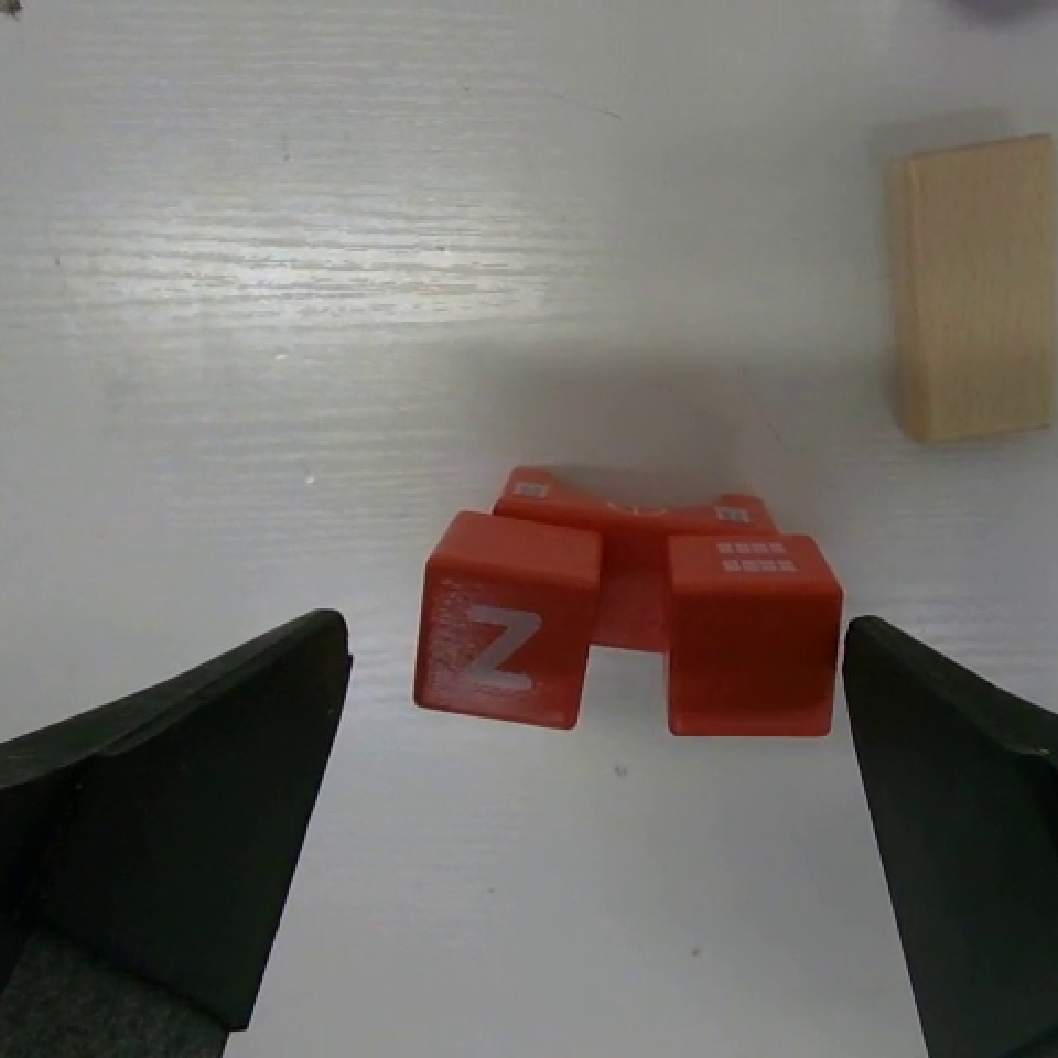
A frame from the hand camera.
the pale tan block near x=970, y=208 long side (m): 0.058
3D distance between the red-orange block near x=510, y=585 and the pale tan block near x=970, y=208 (m): 0.117
width across the pale tan block near x=970, y=208 (m): 0.031
